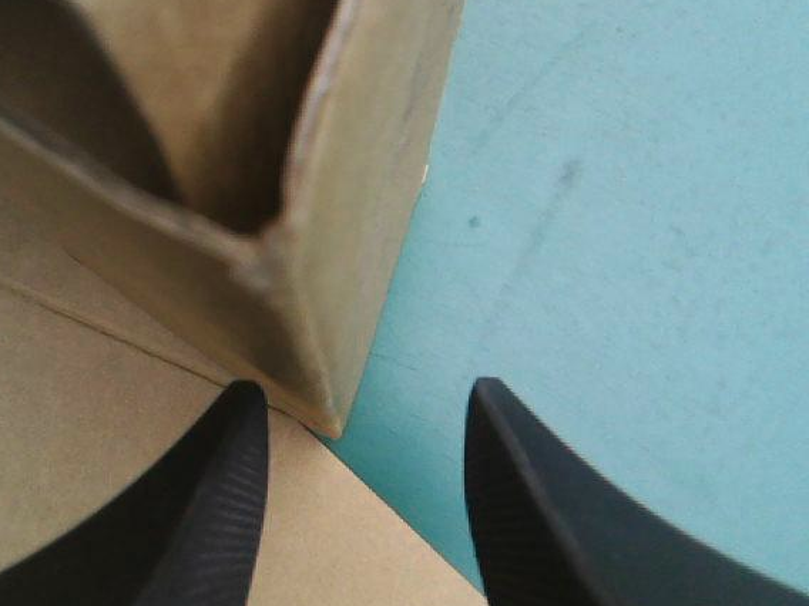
Quick sanity check: is the lid near (26, 407) closer than 0.3 metres to the end effector tips? -> yes
